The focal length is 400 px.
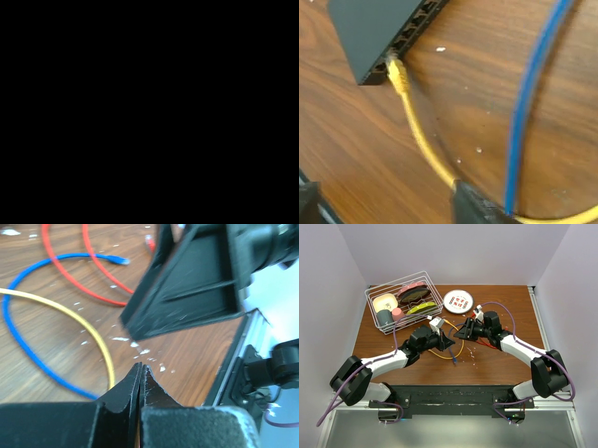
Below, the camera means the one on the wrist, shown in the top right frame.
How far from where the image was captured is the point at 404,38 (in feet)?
1.071

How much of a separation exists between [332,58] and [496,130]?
233 millimetres

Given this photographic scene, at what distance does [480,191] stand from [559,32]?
121mm

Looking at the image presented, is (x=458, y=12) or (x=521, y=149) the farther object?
(x=458, y=12)

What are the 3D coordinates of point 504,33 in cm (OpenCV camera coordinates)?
(3.6, -5.2, 27.7)

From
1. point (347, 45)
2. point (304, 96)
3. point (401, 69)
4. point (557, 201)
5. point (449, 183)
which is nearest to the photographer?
point (557, 201)

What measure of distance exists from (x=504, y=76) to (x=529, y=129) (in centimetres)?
4.0

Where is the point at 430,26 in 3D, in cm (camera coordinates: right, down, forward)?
(-1.5, -6.8, 32.6)

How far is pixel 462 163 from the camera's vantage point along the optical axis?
1.009 ft

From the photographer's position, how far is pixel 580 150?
0.798 feet

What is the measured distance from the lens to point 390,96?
0.366 metres

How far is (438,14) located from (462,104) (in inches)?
2.91

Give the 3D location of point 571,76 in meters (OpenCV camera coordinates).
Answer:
(0.070, -0.020, 0.246)

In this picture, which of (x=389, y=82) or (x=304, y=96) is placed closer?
(x=389, y=82)

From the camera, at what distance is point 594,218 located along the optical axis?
0.234m

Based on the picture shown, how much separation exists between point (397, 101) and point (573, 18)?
0.559 feet

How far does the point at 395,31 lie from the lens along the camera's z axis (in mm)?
317

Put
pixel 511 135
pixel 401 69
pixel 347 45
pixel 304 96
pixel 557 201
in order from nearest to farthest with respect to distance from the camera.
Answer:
pixel 557 201, pixel 511 135, pixel 401 69, pixel 347 45, pixel 304 96

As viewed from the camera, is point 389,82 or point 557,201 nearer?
point 557,201

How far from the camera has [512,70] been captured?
274 millimetres

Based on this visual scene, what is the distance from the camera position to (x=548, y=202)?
25.8 cm

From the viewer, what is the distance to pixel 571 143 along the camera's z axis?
0.247 m

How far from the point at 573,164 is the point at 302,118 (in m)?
0.365
